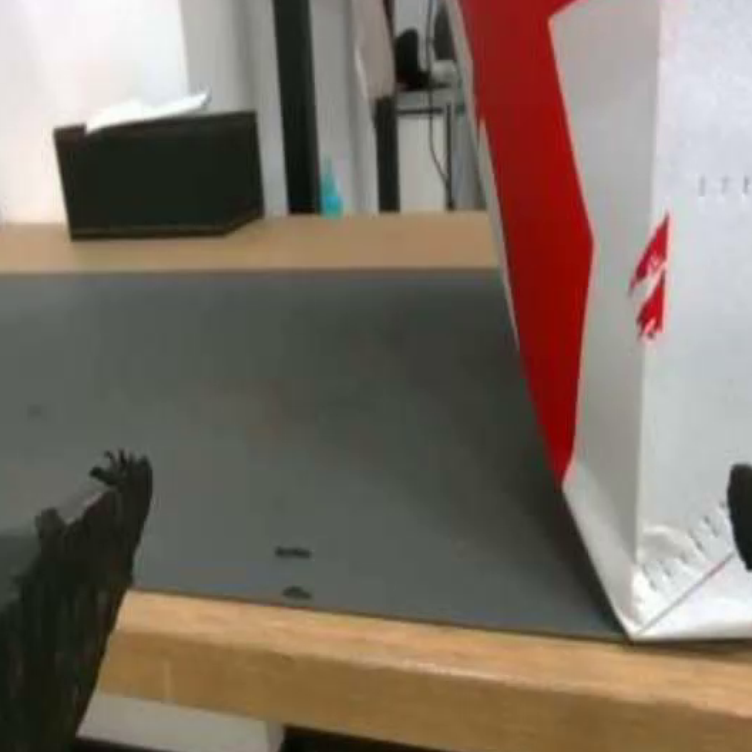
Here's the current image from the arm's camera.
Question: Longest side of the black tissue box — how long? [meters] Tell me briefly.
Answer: At its longest, the black tissue box measures roughly 0.229 m.

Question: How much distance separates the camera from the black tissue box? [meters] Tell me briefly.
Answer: The z-distance from the camera to the black tissue box is 0.776 m.

